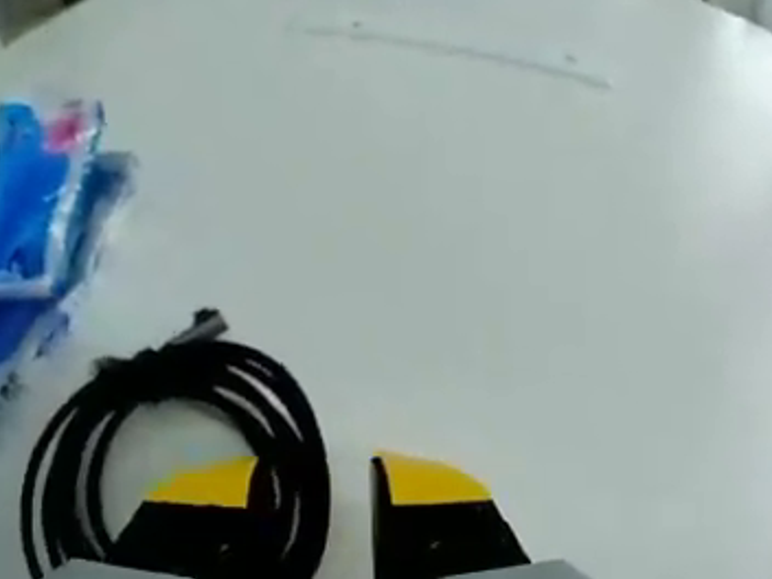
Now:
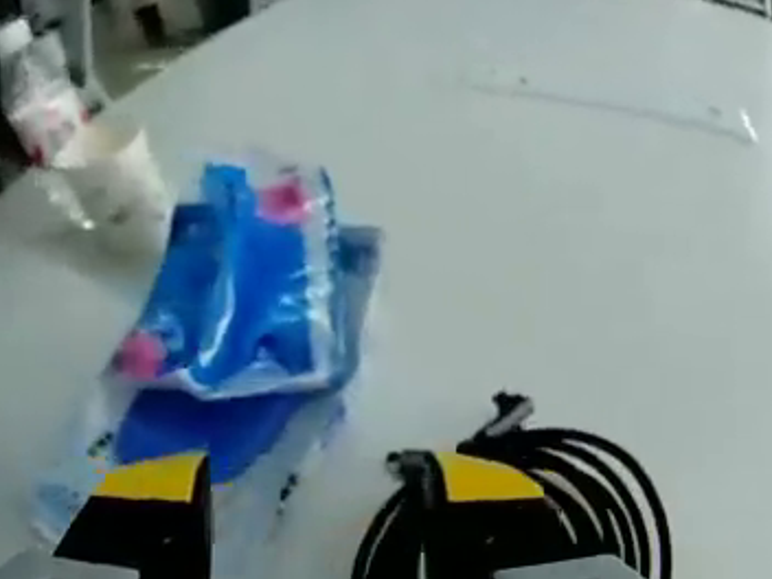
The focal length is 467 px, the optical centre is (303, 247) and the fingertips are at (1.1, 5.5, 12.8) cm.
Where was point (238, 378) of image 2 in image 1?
out of view
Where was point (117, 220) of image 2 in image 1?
out of view
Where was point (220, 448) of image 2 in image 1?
out of view
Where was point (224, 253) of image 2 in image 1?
out of view
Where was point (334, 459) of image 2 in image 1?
[55, 365]
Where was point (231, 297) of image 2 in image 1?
out of view
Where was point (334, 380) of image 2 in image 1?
[57, 288]
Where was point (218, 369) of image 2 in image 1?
out of view
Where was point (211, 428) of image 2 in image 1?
out of view
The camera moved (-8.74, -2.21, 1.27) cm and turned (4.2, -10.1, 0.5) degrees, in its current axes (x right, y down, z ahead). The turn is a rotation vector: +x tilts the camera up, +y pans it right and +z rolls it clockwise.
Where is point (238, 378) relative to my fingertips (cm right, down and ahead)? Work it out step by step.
Match in image 1: out of view, so can't triangulate
Depth ≈ 18.2 cm
Right of the camera ≈ -2.6 cm
Down from the camera ≈ 5.3 cm
From the fingertips = (right, down, depth) − fingertips = (-2.6, 5.3, 18.2) − (1.1, 5.5, 12.8) = (-3.7, -0.2, 5.4) cm
Between the fingers? no
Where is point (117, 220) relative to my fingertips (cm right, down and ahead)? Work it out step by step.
Match in image 1: out of view, so can't triangulate
Depth ≈ 28.8 cm
Right of the camera ≈ -12.2 cm
Down from the camera ≈ -1.8 cm
From the fingertips = (right, down, depth) − fingertips = (-12.2, -1.8, 28.8) − (1.1, 5.5, 12.8) = (-13.3, -7.3, 16.0) cm
Between the fingers? no
